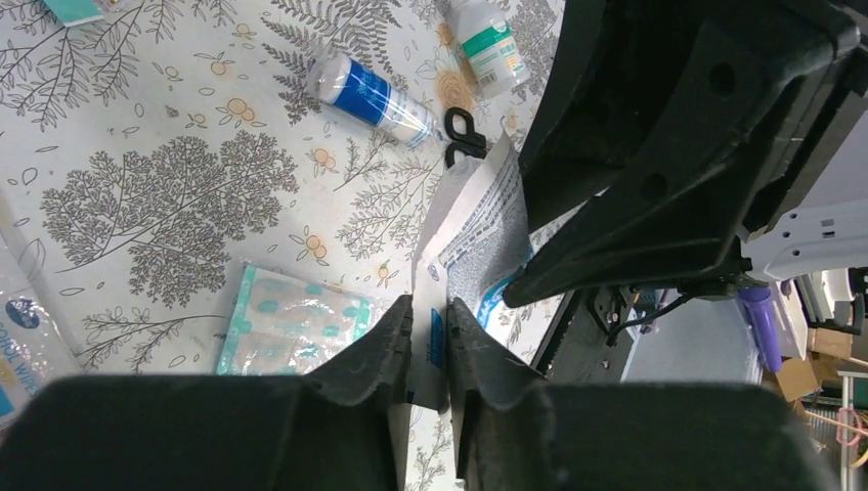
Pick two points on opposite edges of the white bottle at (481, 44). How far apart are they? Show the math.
Actual size ≈ 4.3 cm
Edges: (464, 52), (511, 32)
Size in pixels = √((511 - 464)² + (52 - 32)²) = 51 px
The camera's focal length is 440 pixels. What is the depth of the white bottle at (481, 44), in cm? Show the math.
Depth = focal length · actual size / size in pixels = 440 · 4.3 / 51 = 37.1 cm
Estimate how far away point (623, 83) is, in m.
0.14
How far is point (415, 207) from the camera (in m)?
0.35
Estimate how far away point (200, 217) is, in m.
0.25
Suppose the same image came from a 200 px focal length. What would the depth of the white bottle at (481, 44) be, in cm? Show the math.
Depth = focal length · actual size / size in pixels = 200 · 4.3 / 51 = 16.9 cm
